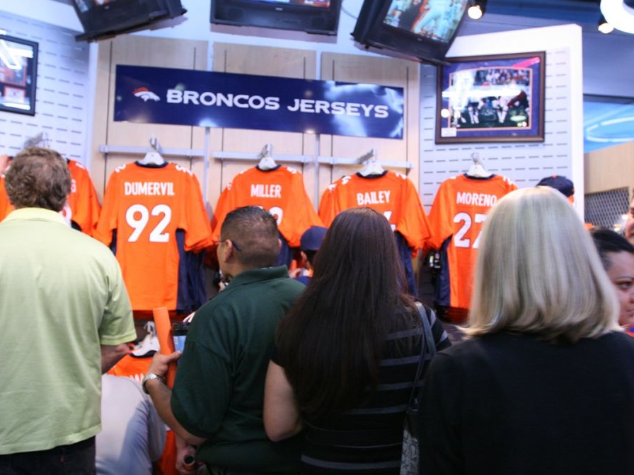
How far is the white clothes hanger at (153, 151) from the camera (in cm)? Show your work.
Opposite edges: (152, 136), (152, 166)
Actual span ~ 23.5 cm
Span in the image = 166 - 136 = 30 px
Focal length ~ 580 px
Depth = focal length * actual span / span in the image = 580 * 23.5 / 30 = 454.3 cm
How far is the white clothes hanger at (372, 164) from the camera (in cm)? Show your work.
Opposite edges: (356, 172), (384, 172)
Actual span ~ 23.7 cm
Span in the image = 384 - 356 = 28 px
Depth = focal length * actual span / span in the image = 580 * 23.7 / 28 = 490.9 cm
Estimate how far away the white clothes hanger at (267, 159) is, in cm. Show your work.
Opposite edges: (267, 143), (267, 170)
Actual span ~ 22.6 cm
Span in the image = 170 - 143 = 27 px
Depth = focal length * actual span / span in the image = 580 * 22.6 / 27 = 485.5 cm
